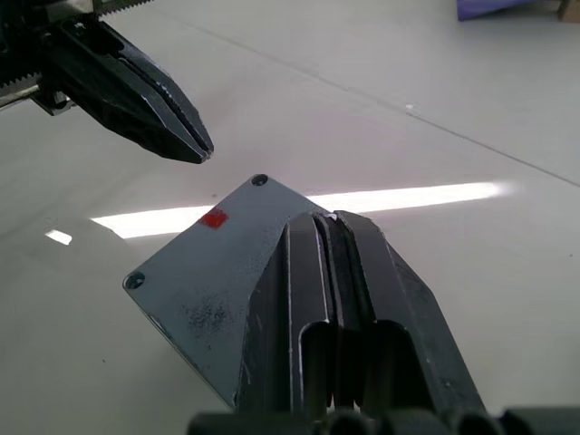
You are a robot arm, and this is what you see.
Is pixel (75, 70) nearer the camera than pixel (491, 14), or is it the reverse?
[a] pixel (75, 70)
[b] pixel (491, 14)
[a] pixel (75, 70)
Depth to pixel (212, 270), please.
[a] 50.0 centimeters
[b] 25.3 centimeters
[c] 12.8 centimeters
[c] 12.8 centimeters
Determine the additional camera distance of pixel (409, 121) over pixel (245, 207).
[a] 6.1 centimeters
[b] 11.9 centimeters
[b] 11.9 centimeters
When you look at this photo, can you tell me which of the two, pixel (198, 224) or pixel (430, 312), is positioned farther away from the camera that took it?
[a] pixel (198, 224)
[b] pixel (430, 312)
[a] pixel (198, 224)
